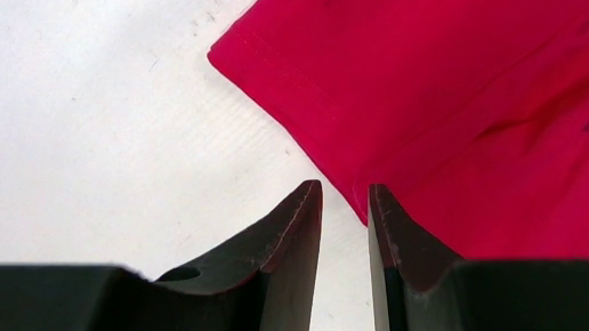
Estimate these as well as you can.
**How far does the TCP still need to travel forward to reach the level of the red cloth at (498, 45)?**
0.088 m.

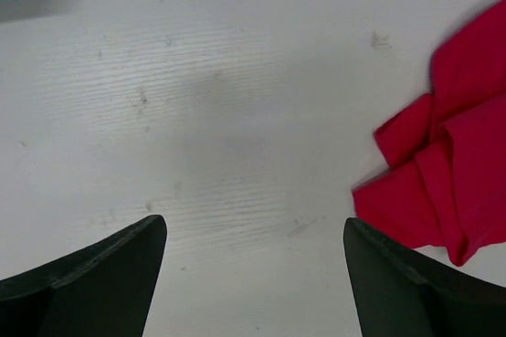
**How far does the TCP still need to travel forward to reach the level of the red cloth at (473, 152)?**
0.105 m.

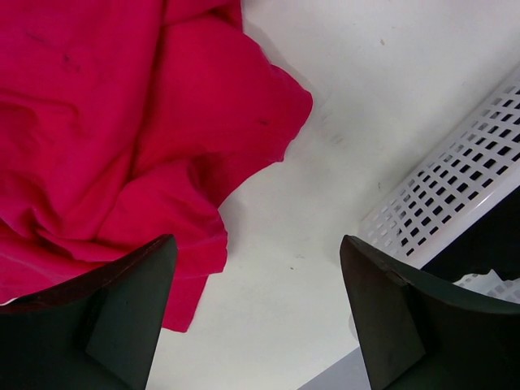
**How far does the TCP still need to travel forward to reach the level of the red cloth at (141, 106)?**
0.094 m.

